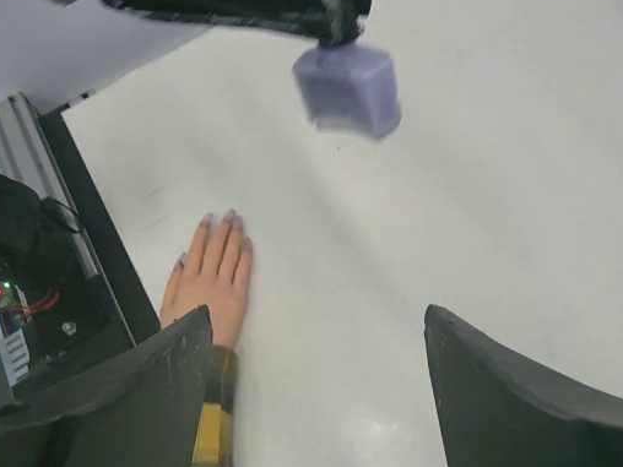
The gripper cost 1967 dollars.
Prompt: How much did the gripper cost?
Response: The gripper cost 1967 dollars.

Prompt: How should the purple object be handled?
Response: Grip it gently by its sides.

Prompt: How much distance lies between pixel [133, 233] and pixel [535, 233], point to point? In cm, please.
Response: 44.5 centimeters.

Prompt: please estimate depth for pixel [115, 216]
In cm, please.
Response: 57.9 centimeters.

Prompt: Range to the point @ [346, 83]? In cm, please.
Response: 17.5 centimeters.

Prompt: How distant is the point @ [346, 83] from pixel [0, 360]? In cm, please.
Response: 51.7 centimeters.

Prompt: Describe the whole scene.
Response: A large, pale, mostly empty surface fills most of the view, with two dark gripper fingers at the bottom edge. A hand with a dark and yellow band below the wrist lies on the left, and a blurry purple block appears near the top beneath a dark arm-like shape. Beyond the table's left edge are a metal rail and some dark equipment.

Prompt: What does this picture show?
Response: A pale tabletop seen from above, with a hand resting on it, a purple block-like object near the top and dark gripper fingers at the bottom.

